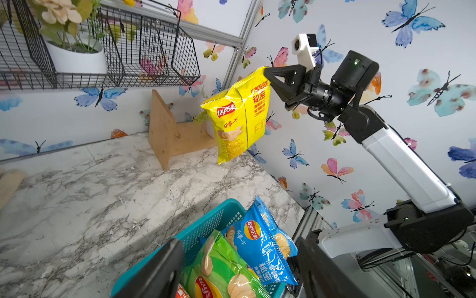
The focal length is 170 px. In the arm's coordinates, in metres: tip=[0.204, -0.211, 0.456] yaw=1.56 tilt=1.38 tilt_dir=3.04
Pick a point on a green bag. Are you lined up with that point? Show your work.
Green bag: pixel (219, 275)
Where the gripper would land if lowered straight down: below the image
Error right in the image ≈ 0.075 m
Error up in the image ≈ 0.065 m
Image right, in the arm's axes = (cos(yaw), sin(yaw)) = (cos(1.56), sin(1.56)) = (0.011, 1.000)
Image up, in the arm's axes = (-sin(yaw), cos(yaw)) = (-1.000, 0.011)
Move = error right × image right + error up × image up = 0.075 × (0.011, 1.000) + 0.065 × (-1.000, 0.011) = (-0.064, 0.076) m
New position = tip + move = (0.204, -0.211) + (-0.064, 0.076) = (0.140, -0.135) m
Distance to move = √((-0.064)² + 0.076²) = 0.099 m
Lined up (within 0.02 m)? 0.099 ≥ 0.02, so no
